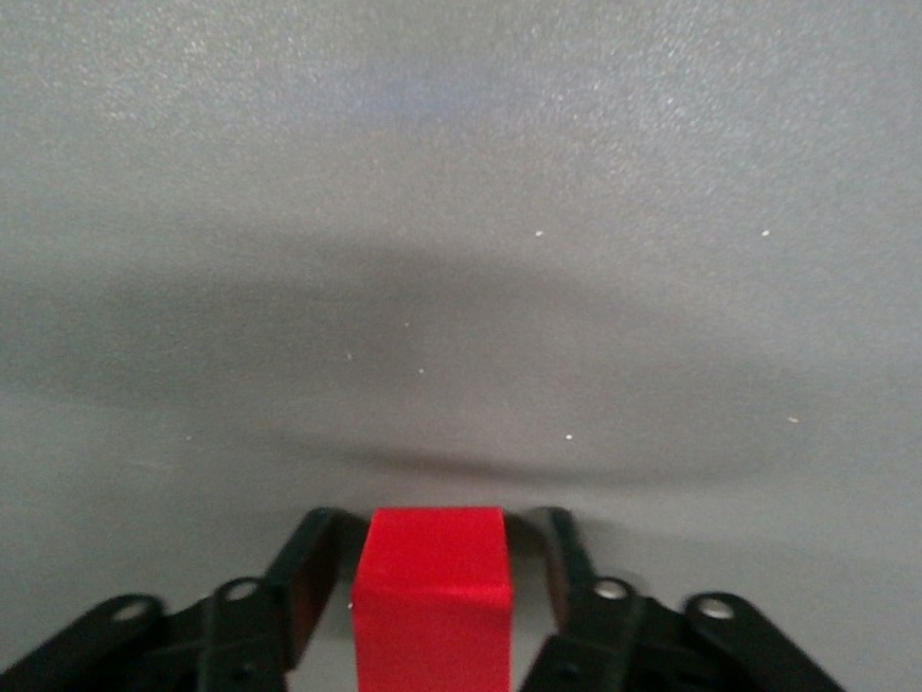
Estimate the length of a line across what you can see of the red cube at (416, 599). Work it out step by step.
Physical size ≈ 3.3 cm
Edge pixels: (352, 599), (513, 599)
Size in the image = 513 - 352 = 161 px
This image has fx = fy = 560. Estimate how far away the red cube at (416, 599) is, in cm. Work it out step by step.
Distance = focal length · physical size / size in the image = 560 · 3.3 / 161 = 11.5 cm
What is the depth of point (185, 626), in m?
0.11
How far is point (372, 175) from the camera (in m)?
0.13
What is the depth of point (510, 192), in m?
0.13
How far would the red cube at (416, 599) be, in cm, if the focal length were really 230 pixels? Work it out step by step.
Distance = focal length · physical size / size in the image = 230 · 3.3 / 161 = 4.7 cm
